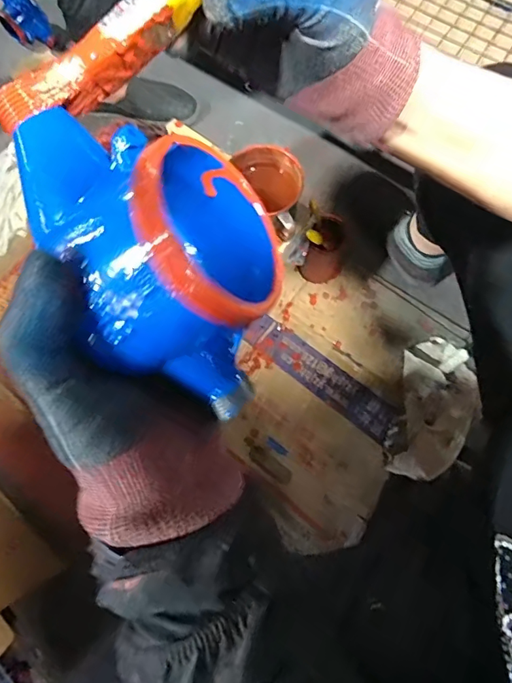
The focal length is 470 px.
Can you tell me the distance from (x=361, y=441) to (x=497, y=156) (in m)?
0.535

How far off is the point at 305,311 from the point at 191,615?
24.72 inches

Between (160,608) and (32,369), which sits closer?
(32,369)

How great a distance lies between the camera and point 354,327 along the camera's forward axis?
2.613 ft

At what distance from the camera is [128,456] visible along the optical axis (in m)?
0.190

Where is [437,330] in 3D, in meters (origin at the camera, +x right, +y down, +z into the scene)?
(0.304, -0.023, 0.795)

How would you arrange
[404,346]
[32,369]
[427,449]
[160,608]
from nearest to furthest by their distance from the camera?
[32,369], [160,608], [427,449], [404,346]

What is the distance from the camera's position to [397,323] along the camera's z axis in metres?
0.801

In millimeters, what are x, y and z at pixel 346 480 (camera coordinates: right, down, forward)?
(134, 199, 735)

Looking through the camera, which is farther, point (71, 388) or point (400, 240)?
point (400, 240)

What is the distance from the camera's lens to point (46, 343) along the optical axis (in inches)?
6.39

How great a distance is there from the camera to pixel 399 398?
2.494 feet

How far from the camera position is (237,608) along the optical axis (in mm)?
214

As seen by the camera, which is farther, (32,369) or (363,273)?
(363,273)

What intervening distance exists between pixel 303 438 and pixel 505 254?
0.433 meters

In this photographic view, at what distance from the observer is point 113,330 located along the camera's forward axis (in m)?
0.173

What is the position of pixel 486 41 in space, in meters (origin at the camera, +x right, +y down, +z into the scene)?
(0.399, -0.519, 0.751)

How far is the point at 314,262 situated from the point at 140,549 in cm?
67.1

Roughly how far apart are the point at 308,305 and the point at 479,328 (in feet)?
1.175

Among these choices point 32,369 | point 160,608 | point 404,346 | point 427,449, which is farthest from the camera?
point 404,346

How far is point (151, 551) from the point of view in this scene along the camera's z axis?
0.202m

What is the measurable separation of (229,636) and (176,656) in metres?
0.021

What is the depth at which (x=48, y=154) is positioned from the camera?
0.605 feet
